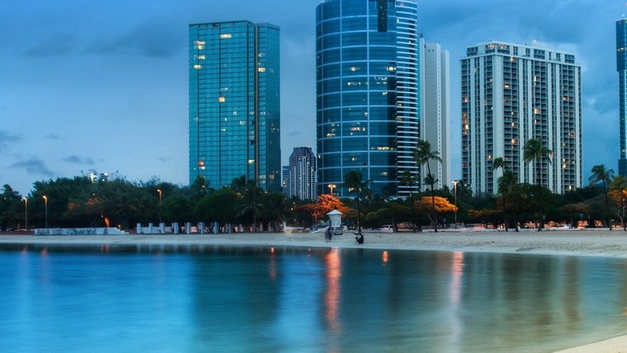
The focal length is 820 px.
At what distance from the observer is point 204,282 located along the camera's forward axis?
128 feet

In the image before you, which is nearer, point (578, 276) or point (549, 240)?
point (578, 276)

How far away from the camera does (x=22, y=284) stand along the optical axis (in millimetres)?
41270

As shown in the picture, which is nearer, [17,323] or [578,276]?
[17,323]

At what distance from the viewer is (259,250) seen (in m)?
74.8

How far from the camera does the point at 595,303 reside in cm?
2456

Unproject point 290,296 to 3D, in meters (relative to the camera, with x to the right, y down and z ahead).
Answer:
(-0.84, 4.52, 31.31)

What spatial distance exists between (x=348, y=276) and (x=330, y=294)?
9364mm

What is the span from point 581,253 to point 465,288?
25.9m

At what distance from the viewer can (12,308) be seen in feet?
100

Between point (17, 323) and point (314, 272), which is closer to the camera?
point (17, 323)

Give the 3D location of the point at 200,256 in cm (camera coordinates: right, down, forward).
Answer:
(-880, 627, 6562)

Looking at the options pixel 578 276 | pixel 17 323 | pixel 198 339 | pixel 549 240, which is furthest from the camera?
pixel 549 240

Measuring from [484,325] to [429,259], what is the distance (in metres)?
33.2

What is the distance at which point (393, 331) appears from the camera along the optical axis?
67.6 feet

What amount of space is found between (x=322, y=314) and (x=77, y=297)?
13321 millimetres

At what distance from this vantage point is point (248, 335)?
69.5 feet

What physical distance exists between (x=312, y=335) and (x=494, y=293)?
10866mm

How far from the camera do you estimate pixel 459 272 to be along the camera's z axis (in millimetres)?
40464

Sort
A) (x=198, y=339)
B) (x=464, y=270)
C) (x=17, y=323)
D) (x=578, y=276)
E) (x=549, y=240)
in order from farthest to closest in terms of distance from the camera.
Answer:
(x=549, y=240), (x=464, y=270), (x=578, y=276), (x=17, y=323), (x=198, y=339)

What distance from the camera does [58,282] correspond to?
42251 mm

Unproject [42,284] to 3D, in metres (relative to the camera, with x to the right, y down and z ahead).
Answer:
(-12.92, 5.21, 40.80)

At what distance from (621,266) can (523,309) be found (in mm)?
20615
